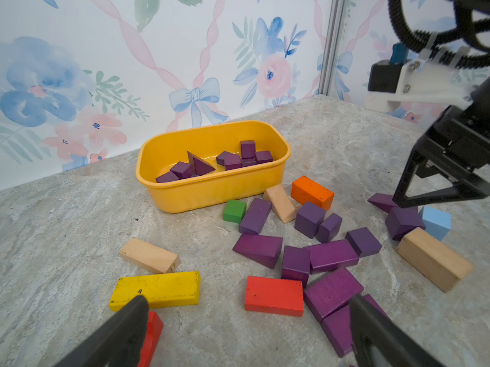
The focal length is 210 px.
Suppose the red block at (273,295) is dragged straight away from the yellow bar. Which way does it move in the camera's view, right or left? right
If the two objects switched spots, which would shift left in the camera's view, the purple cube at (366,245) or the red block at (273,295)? the purple cube
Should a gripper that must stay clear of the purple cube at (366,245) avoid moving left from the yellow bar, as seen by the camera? no
